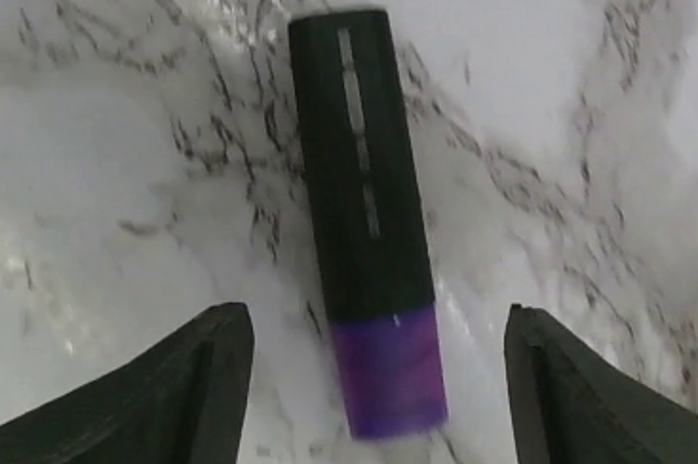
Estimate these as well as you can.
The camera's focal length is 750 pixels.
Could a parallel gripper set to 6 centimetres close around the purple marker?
yes
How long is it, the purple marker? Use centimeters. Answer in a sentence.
The longest side of the purple marker is approximately 10.3 centimetres.
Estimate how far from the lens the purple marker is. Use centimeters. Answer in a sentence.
The purple marker lies at roughly 17.6 centimetres from the camera.
